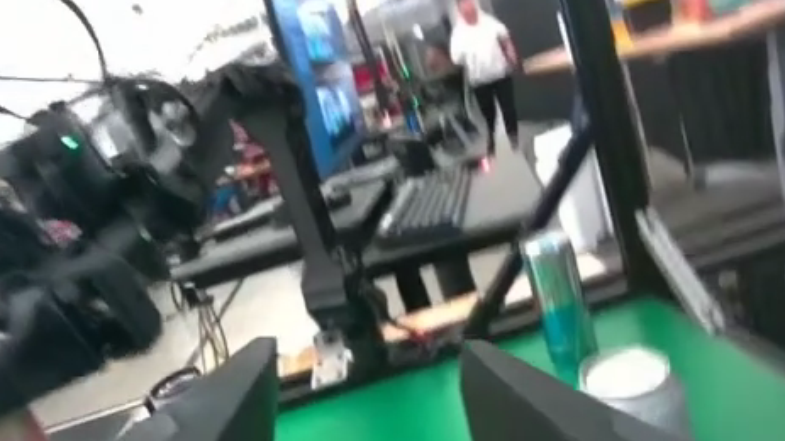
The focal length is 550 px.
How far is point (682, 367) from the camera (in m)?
0.529
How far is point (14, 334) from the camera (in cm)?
28.9
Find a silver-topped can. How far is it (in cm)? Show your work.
Location: (546, 246)
Edge pixels: (541, 313), (586, 301)
Apparent size = √((586 − 541)² + (313 − 301)²) = 47 px
Actual size ≈ 4.8 cm
Distance from the camera = focal length × actual size / apparent size = 550 × 4.8 / 47 = 56.2 cm
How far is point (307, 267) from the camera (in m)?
0.689
